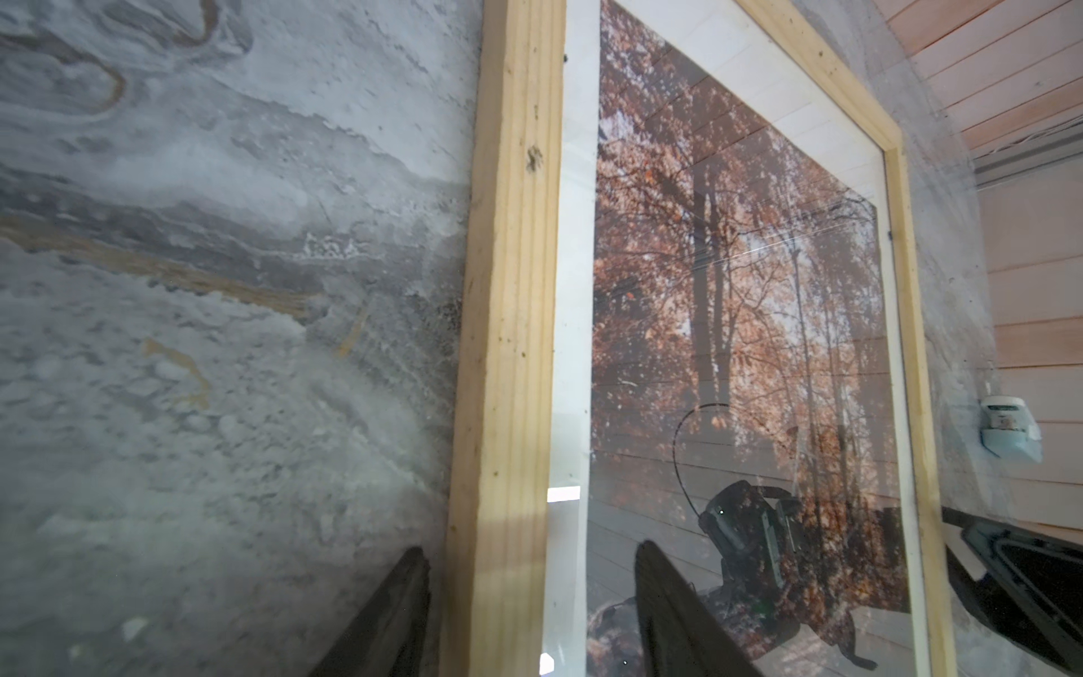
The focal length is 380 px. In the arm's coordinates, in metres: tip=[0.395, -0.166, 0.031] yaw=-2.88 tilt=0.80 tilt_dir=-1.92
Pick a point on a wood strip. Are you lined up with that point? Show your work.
Wood strip: at (491, 633)
Going straight down, the gripper lands at: (525, 568)
Error right in the picture ~ -0.009 m
Error up in the picture ~ -0.012 m
Picture right, in the arm's axes = (cos(yaw), sin(yaw)) = (cos(-2.88), sin(-2.88)) = (-0.966, -0.259)
Picture up, in the arm's axes = (-sin(yaw), cos(yaw)) = (0.259, -0.966)
Move = error right * picture right + error up * picture up = -0.009 * (-0.966, -0.259) + (-0.012) * (0.259, -0.966) = (0.006, 0.014) m
New position = tip + move = (0.395, -0.166) + (0.006, 0.014) = (0.401, -0.152) m
Distance to move = sqrt(0.006**2 + 0.014**2) = 0.015 m
Lined up (within 0.02 m)? 0.015 < 0.02, so yes
